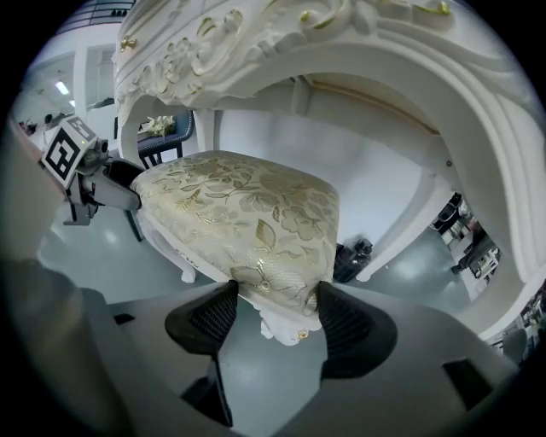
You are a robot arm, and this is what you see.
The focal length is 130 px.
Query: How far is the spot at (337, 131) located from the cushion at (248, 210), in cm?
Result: I get 42.0 centimeters.
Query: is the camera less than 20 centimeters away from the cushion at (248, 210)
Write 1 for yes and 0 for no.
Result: 1
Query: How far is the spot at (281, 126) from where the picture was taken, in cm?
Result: Roughly 41.2 centimeters.
